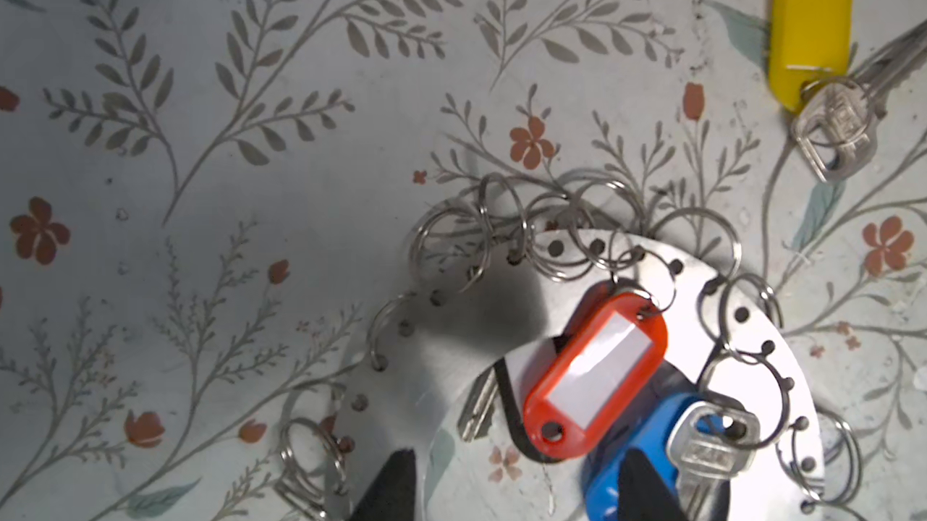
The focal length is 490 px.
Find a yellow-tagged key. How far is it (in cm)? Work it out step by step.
Pixel: (810, 39)
Edge pixels: (772, 15), (850, 21)
Size in the image = √((850 - 772)² + (21 - 15)²) = 78 px
True size ≈ 2.2 cm
Distance = focal length · true size / size in the image = 490 · 2.2 / 78 = 13.8 cm
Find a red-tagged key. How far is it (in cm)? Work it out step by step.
Pixel: (607, 365)
Edge pixels: (535, 446), (651, 302)
Size in the image = √((651 - 535)² + (446 - 302)²) = 185 px
True size ≈ 4.8 cm
Distance = focal length · true size / size in the image = 490 · 4.8 / 185 = 12.7 cm
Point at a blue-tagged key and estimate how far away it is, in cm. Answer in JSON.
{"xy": [602, 482], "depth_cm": 13.7}
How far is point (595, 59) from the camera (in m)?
0.139
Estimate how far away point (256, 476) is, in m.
0.142
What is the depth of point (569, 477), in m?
0.143
